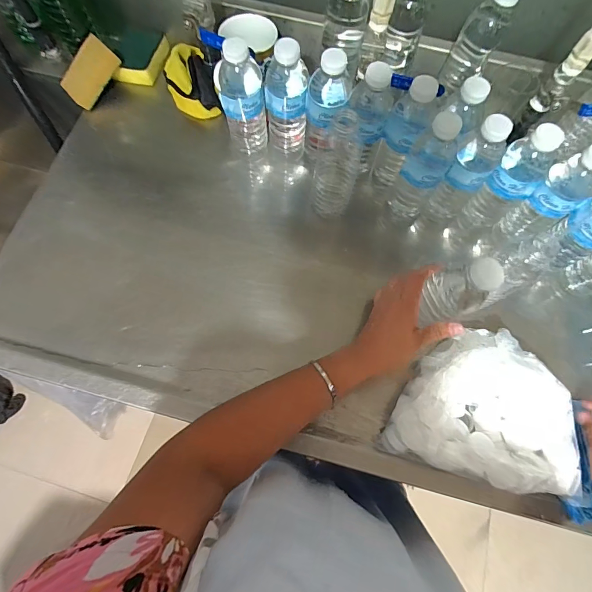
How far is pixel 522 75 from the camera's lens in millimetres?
538

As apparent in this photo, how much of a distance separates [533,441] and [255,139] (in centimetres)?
57.5

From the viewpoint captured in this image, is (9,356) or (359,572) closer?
(359,572)

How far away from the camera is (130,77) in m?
0.620

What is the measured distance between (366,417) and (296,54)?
469 mm

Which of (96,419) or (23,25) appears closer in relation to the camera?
(23,25)

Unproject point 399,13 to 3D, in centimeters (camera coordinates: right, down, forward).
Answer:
(13.5, -36.9, 47.0)

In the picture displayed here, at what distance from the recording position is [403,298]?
1.369 ft

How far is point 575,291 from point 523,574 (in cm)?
112.5

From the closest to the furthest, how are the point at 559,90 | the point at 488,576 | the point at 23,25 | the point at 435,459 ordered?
the point at 435,459 → the point at 559,90 → the point at 23,25 → the point at 488,576

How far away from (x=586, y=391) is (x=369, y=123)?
18.11 inches

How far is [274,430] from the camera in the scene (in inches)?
14.94

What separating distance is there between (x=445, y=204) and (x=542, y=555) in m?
1.251

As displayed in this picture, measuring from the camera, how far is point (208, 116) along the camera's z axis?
609mm

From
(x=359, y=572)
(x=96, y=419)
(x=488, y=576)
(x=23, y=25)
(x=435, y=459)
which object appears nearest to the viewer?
(x=359, y=572)

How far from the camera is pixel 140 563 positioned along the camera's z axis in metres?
0.217

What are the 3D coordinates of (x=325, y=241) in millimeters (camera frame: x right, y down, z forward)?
(51, -93, 607)

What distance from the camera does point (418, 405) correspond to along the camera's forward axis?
42.1 centimetres

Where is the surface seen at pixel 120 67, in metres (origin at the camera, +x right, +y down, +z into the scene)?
(-0.299, -0.389, 0.612)

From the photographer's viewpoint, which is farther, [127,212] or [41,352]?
[127,212]

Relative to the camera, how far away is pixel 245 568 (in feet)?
0.726

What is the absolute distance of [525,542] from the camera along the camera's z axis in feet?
3.812

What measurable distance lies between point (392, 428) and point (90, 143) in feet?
2.175
